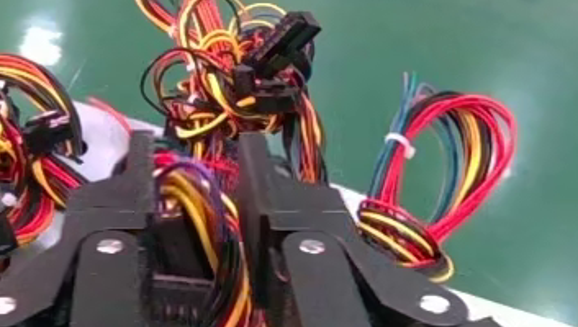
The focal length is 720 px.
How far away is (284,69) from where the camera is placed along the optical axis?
0.365 metres

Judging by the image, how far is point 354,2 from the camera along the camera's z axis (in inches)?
114.06

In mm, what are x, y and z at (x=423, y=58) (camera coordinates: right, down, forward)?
(460, -377, 2661)

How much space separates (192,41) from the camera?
36.8cm

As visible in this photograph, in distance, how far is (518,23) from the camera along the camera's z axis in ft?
9.971

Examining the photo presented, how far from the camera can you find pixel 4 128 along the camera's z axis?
29.6 cm

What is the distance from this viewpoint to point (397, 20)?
2.842 metres

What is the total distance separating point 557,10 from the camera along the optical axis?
3230 millimetres

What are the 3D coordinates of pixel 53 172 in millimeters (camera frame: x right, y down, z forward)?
(-102, 4, 298)

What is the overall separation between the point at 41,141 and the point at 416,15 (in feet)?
8.950

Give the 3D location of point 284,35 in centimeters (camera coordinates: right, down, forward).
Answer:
(-0.4, -6.3, 35.6)

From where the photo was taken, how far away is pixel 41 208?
297mm

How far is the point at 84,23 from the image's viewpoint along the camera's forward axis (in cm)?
229.8
